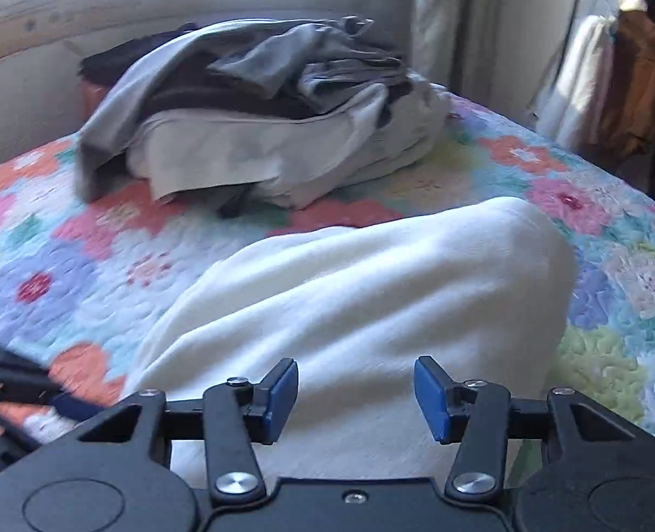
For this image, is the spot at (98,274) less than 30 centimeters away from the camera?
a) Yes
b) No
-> b)
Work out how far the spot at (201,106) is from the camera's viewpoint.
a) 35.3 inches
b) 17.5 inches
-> b)
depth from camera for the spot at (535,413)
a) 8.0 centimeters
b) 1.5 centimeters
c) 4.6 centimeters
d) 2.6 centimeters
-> a)
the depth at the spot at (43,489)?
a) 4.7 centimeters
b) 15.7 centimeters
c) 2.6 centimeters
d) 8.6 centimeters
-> a)
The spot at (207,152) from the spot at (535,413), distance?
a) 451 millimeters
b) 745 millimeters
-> a)
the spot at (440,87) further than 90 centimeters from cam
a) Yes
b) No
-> b)
